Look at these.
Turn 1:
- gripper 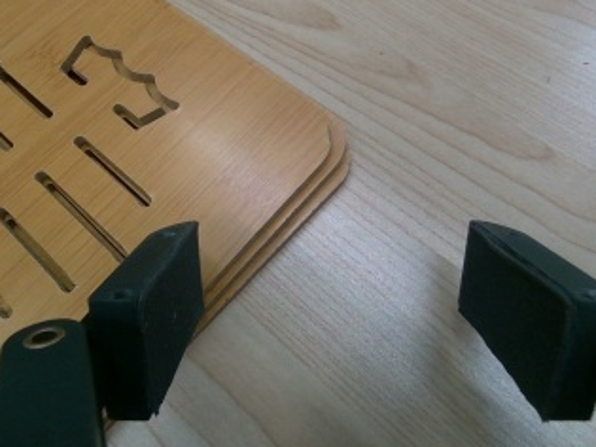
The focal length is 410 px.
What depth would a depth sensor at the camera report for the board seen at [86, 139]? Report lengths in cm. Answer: 12.7 centimeters.
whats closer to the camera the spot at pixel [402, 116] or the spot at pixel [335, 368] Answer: The spot at pixel [335, 368].
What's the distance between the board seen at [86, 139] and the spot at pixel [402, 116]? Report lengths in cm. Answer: 10.0 centimeters.
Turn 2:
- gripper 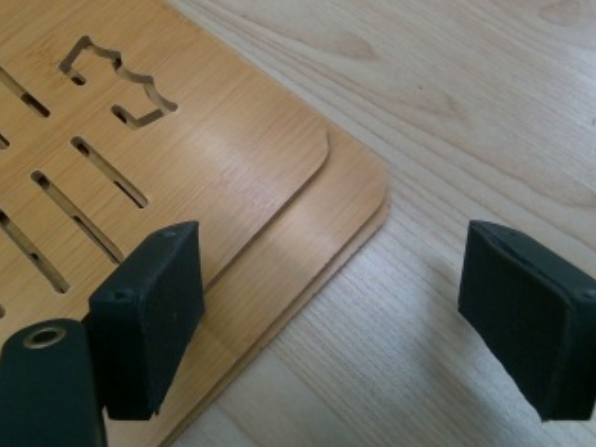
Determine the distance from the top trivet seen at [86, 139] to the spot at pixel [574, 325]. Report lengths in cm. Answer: 13.2 centimeters.
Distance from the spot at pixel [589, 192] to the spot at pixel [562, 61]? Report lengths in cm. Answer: 4.8 centimeters.
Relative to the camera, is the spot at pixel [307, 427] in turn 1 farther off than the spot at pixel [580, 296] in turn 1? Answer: Yes.
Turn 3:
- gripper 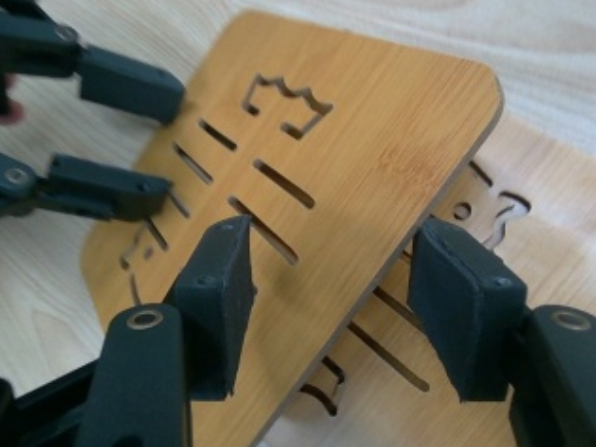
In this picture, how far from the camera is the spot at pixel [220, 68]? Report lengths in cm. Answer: 17.5 centimeters.
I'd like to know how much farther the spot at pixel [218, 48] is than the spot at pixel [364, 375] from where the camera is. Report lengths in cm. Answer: 5.8 centimeters.
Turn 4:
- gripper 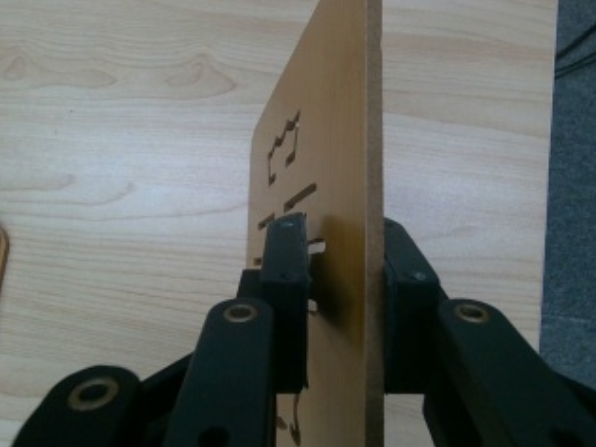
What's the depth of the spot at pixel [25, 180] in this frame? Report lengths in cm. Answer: 22.0 centimeters.
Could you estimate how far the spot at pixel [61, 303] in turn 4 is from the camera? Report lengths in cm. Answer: 21.0 centimeters.
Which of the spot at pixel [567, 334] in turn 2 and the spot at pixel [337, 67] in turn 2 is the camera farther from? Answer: The spot at pixel [337, 67] in turn 2.
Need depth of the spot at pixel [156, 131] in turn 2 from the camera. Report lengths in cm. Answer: 12.6 centimeters.
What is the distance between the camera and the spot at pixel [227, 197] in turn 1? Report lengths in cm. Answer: 11.8 centimeters.
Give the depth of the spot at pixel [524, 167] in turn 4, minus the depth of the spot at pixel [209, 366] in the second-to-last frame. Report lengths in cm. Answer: 13.8 centimeters.
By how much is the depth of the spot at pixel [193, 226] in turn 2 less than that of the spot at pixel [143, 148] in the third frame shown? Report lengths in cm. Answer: 10.9 centimeters.
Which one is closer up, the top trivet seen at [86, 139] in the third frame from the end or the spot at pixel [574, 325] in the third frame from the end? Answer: The spot at pixel [574, 325] in the third frame from the end.
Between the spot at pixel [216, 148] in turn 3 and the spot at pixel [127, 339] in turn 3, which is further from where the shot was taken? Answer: The spot at pixel [216, 148] in turn 3.
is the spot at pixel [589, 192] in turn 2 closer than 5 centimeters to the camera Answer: No.
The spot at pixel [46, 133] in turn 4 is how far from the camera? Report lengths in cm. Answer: 22.3 centimeters.
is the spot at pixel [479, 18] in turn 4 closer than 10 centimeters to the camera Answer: No.
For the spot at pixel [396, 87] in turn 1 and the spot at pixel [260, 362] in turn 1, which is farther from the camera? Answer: The spot at pixel [396, 87] in turn 1.
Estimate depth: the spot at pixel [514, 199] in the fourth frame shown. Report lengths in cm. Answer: 20.8 centimeters.
